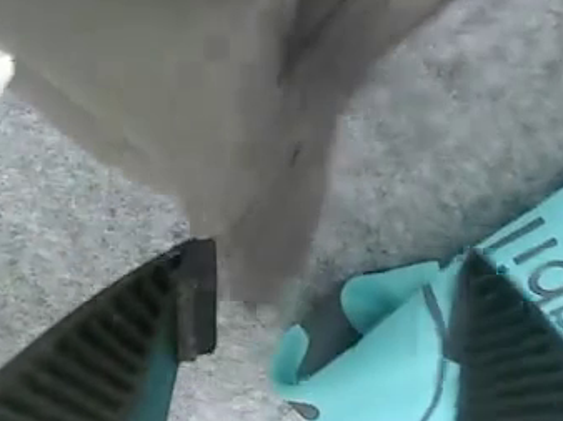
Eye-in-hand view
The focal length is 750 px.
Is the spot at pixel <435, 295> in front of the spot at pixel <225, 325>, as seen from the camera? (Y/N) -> Y
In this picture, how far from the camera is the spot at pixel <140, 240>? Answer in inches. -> 9.0 inches
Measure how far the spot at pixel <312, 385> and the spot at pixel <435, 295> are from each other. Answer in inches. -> 1.7 inches
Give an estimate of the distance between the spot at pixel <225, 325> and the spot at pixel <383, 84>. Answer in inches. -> 3.7 inches
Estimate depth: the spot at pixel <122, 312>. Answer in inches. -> 4.5 inches
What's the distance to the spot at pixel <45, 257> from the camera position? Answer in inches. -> 9.1 inches
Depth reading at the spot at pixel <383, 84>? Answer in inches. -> 7.8 inches
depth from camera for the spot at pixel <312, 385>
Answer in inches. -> 8.6 inches
